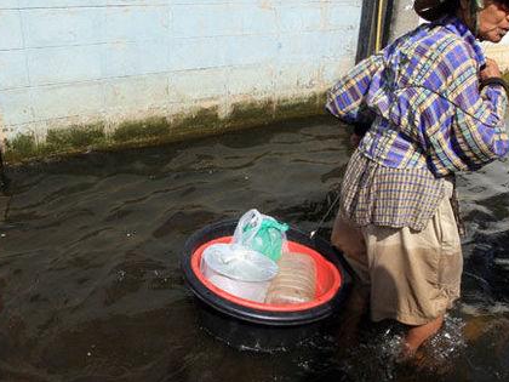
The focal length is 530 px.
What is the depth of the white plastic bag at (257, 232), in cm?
300.2
